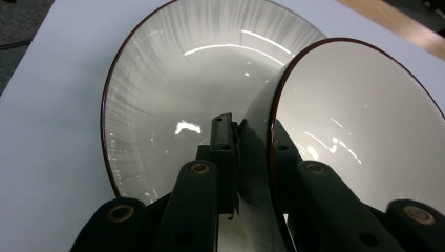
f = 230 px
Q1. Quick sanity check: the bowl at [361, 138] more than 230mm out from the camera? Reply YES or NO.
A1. NO

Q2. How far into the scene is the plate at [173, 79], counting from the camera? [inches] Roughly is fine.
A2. 5

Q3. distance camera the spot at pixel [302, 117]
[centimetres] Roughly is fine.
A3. 17

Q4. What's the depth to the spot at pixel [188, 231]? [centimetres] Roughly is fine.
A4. 5

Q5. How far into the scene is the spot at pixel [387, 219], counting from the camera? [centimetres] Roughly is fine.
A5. 6

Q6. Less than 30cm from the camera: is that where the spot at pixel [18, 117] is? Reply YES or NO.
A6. YES

